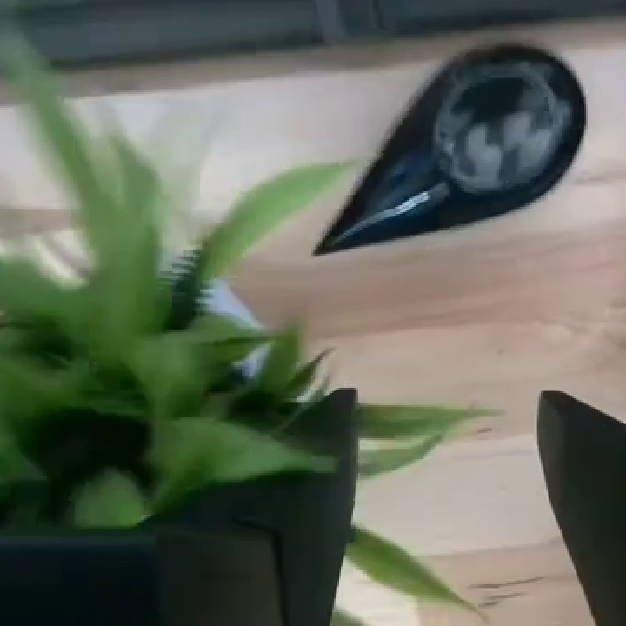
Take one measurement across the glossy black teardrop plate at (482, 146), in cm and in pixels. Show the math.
Actual size ≈ 4.5 cm
Opposite edges: (397, 127), (509, 209)
Apparent size = √((509 − 397)² + (209 − 127)²) = 139 px
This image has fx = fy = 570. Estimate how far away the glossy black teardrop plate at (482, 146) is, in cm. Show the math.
Distance = focal length × actual size / apparent size = 570 × 4.5 / 139 = 18.5 cm
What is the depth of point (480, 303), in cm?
19.9
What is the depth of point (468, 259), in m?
0.20
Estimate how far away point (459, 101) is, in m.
0.18
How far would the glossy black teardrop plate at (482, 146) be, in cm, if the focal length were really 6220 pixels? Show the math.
Distance = focal length × actual size / apparent size = 6220 × 4.5 / 139 = 201.4 cm
